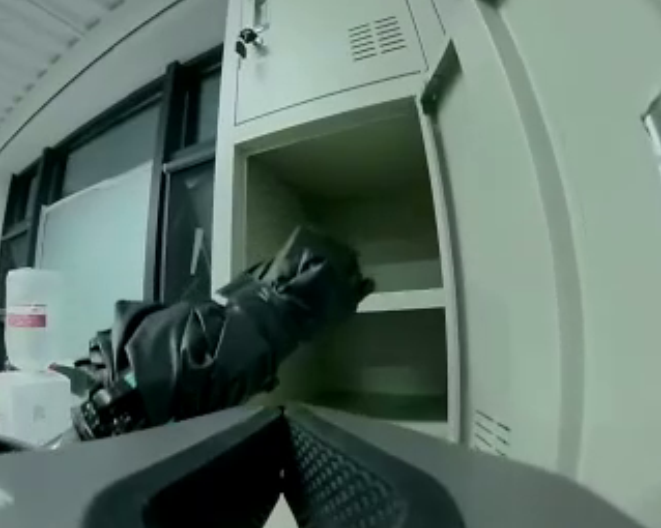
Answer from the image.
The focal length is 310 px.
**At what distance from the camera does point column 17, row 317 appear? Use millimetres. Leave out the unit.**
929

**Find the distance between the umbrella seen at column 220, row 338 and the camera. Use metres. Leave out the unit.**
0.161

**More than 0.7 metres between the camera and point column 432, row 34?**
No

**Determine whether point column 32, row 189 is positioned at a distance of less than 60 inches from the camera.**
No

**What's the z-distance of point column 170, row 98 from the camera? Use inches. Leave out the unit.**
57.5

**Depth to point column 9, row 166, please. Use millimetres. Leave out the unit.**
2230

